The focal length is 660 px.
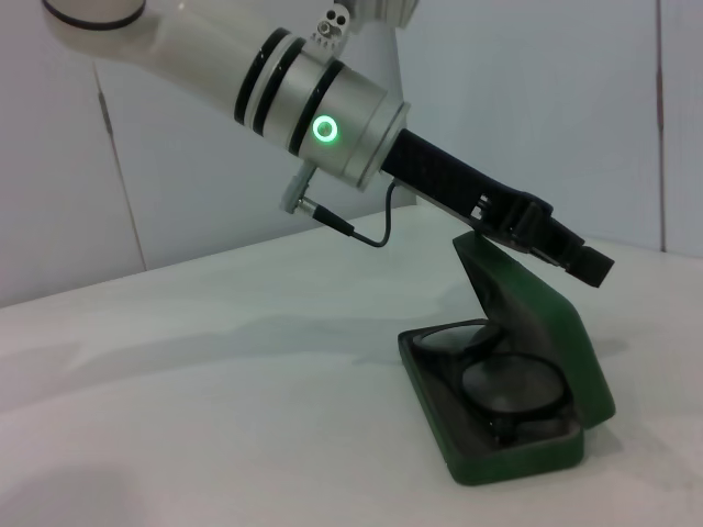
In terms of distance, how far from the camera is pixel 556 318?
0.969ft

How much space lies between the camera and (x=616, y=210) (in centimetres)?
58.8

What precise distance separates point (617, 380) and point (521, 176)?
34.0cm

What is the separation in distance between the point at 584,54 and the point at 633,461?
0.37 metres

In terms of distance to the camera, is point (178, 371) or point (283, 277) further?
point (283, 277)

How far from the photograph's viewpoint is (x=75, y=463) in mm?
379

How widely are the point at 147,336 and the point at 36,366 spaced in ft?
0.27

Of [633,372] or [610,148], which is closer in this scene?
[633,372]

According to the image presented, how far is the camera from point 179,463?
0.37 m

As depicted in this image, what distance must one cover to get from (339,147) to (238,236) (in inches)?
19.17

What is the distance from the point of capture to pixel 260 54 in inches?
12.58

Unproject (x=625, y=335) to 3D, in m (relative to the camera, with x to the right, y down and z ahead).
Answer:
(0.173, 0.046, 0.434)

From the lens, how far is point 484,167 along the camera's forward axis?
2.399 ft

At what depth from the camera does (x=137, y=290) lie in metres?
0.68

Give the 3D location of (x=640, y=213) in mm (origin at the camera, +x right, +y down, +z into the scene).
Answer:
(238, -44, 566)

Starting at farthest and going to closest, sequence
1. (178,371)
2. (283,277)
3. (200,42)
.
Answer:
1. (283,277)
2. (178,371)
3. (200,42)

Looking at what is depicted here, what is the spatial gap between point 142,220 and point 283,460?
447 mm

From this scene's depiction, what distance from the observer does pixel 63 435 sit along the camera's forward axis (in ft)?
1.35

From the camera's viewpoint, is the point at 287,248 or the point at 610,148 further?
the point at 287,248

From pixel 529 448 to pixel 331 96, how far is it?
191 mm

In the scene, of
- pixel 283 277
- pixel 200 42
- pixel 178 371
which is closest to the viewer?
pixel 200 42

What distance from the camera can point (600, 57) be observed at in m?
0.55

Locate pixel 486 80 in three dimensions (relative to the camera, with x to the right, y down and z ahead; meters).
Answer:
(0.130, -0.189, 0.684)
